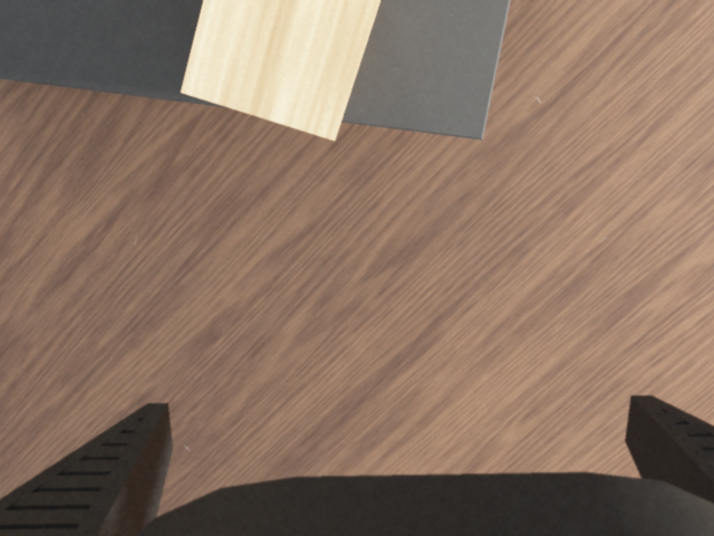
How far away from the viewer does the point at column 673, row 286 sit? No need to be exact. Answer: 405 mm
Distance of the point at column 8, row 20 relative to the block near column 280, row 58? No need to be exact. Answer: 110 mm
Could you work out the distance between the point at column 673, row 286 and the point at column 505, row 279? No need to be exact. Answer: 83 mm
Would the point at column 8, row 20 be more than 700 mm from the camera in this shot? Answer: no
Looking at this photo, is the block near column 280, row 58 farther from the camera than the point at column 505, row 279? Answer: no
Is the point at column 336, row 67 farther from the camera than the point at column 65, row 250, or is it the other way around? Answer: the point at column 65, row 250
